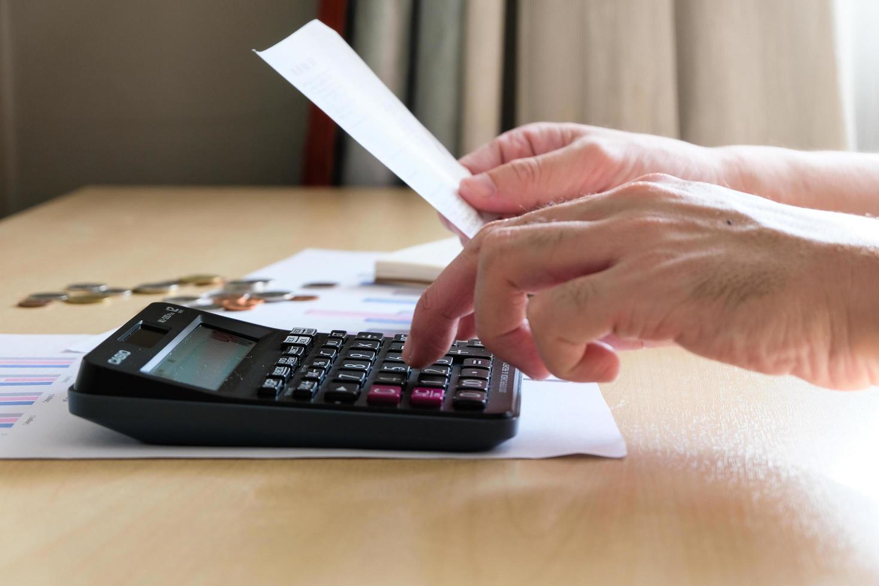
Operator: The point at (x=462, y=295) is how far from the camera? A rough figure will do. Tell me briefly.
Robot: It's roughly 463 mm from the lens.
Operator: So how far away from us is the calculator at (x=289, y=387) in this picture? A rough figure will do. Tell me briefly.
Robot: That's 449 mm.
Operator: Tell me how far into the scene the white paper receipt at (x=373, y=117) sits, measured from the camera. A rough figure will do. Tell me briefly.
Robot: 575 mm or so.
